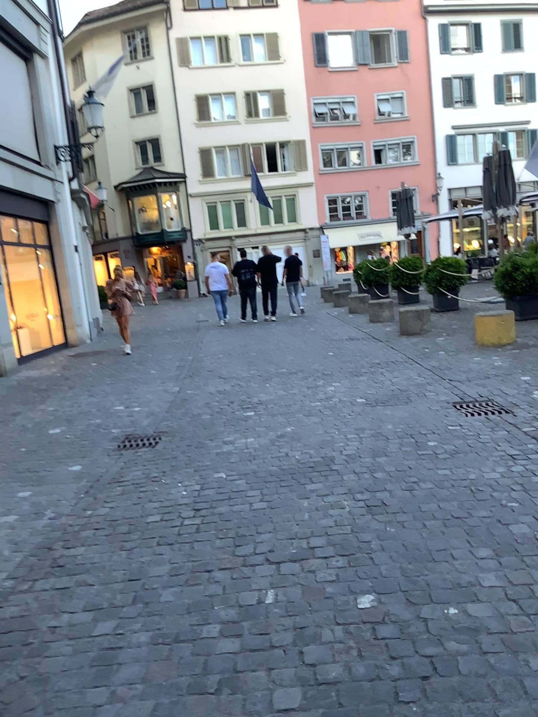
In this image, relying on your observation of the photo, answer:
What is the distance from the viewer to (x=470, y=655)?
190 centimetres

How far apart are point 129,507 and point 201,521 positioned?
1.92 feet

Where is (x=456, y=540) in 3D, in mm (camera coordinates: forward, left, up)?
(2672, -845, -850)

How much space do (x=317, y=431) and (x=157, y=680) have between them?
2892 millimetres

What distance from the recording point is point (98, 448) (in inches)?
193

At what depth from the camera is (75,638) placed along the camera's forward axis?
226cm

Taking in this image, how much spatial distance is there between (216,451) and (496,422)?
213 cm

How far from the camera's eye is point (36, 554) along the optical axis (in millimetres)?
3064

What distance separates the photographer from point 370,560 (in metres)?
2.57

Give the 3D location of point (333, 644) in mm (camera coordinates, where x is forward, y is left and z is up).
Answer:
(2025, -223, -995)

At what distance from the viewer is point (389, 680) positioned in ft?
5.99

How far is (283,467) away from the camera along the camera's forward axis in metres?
3.96

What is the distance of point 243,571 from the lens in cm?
260

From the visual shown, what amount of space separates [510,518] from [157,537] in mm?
1748

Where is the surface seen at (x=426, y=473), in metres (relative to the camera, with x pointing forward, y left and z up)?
(3.57, -0.94, -0.73)

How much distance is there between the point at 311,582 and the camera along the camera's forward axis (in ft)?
7.99

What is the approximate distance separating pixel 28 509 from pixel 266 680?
92.0 inches
